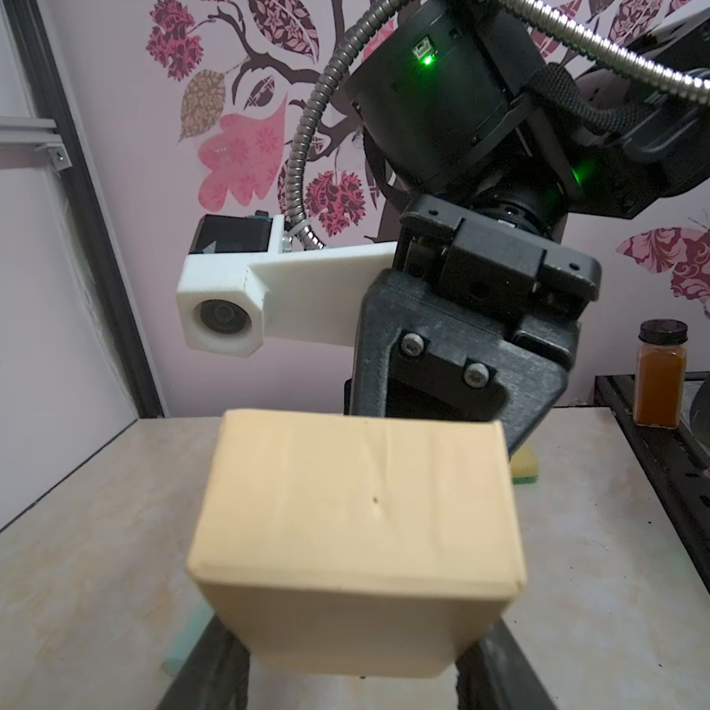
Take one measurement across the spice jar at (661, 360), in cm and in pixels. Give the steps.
True span ≈ 11.6 cm
Endpoints: (656, 426), (665, 319)
Span in pixels = sqrt((665 - 656)^2 + (426 - 319)^2) = 107 px
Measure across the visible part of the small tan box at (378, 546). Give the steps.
True span ≈ 4.8 cm
Endpoints: (194, 536), (522, 554)
Span in pixels = sqrt((522 - 194)^2 + (554 - 536)^2) = 328 px
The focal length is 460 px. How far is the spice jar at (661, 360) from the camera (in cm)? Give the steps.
Depth = focal length * true span / span in pixels = 460 * 11.6 / 107 = 49.9 cm
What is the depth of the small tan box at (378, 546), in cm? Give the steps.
Depth = focal length * true span / span in pixels = 460 * 4.8 / 328 = 6.7 cm
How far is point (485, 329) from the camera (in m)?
0.15
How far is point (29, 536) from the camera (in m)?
0.53
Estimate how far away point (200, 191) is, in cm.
67.4
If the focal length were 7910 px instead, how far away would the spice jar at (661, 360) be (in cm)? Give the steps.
Depth = focal length * true span / span in pixels = 7910 * 11.6 / 107 = 857.5 cm
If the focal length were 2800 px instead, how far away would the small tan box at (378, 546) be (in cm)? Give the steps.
Depth = focal length * true span / span in pixels = 2800 * 4.8 / 328 = 41.0 cm
